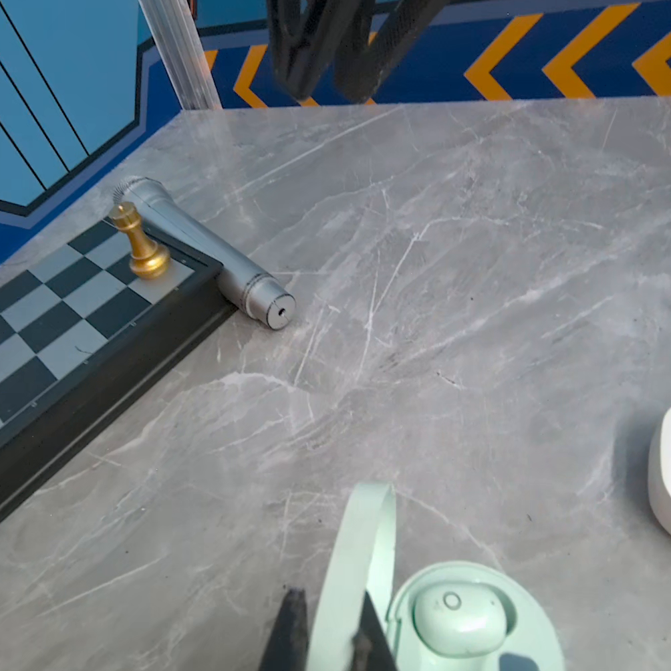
In camera coordinates, the seated earbud at (460, 618) has a depth of eleven centimetres.
The span of the seated earbud at (460, 618) along its longest direction is two centimetres.
